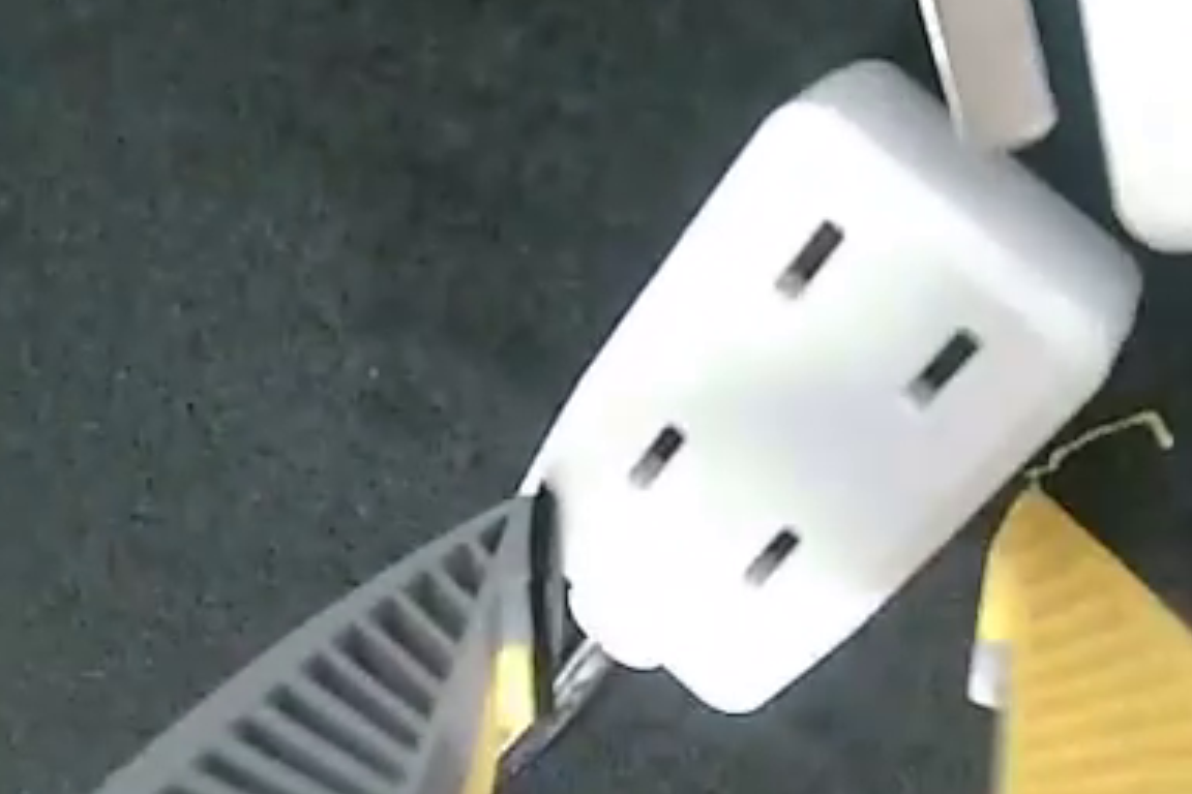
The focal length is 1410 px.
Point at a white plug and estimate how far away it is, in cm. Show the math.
Position in the image: (883, 311)
Edges: (649, 282), (961, 523)
Apparent span = √((961 - 649)² + (523 - 282)²) = 394 px
Real span ≈ 3.1 cm
Distance from the camera = focal length × real span / apparent span = 1410 × 3.1 / 394 = 11.1 cm
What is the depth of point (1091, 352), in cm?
10.1
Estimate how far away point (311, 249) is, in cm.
13.5
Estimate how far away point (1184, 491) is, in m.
0.114
